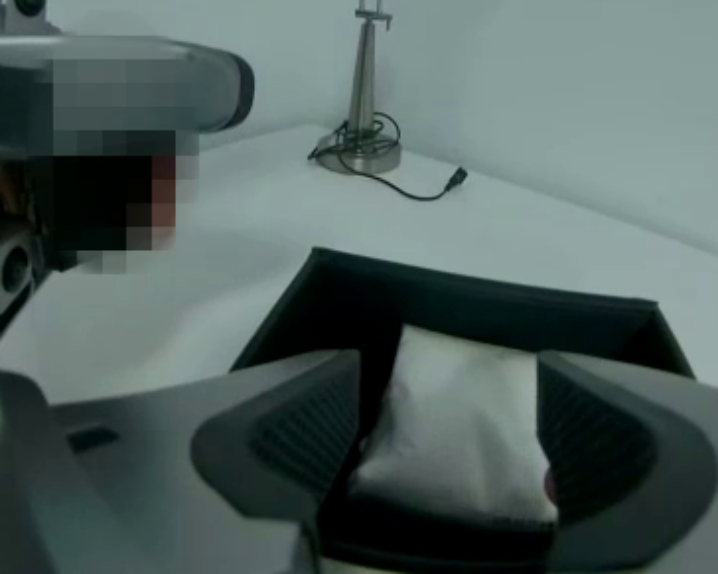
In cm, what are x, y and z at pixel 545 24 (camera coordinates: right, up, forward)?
(26.3, 38.2, 26.9)

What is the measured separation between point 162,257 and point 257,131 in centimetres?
42.8

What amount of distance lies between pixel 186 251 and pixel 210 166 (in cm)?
23.5

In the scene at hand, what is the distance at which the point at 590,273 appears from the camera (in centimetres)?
27.8

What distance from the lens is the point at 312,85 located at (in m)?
0.628

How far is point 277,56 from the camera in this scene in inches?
20.97

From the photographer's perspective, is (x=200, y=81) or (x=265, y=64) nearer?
(x=200, y=81)

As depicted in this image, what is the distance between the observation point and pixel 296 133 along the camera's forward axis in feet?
2.010

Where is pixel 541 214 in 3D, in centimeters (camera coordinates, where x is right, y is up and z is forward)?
(26.1, 9.6, 36.7)

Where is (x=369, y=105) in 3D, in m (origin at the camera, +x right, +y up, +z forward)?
(0.007, 0.290, 0.427)

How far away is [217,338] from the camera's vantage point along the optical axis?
0.258 m

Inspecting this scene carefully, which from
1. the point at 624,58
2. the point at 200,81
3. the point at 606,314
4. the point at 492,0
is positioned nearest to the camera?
the point at 200,81

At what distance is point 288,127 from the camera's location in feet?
2.148

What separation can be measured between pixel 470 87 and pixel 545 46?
150 millimetres

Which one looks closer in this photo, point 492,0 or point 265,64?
point 492,0

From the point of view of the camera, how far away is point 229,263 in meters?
0.319

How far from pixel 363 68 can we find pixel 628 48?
40.5 centimetres

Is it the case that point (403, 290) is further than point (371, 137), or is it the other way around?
point (371, 137)

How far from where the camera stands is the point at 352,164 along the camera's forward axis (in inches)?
17.65

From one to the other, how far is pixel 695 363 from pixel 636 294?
10.0 centimetres

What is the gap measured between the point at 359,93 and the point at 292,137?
23.2 centimetres

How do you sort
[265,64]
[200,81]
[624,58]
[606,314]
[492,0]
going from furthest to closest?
[265,64] → [492,0] → [624,58] → [606,314] → [200,81]

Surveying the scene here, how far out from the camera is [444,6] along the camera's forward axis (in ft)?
1.160
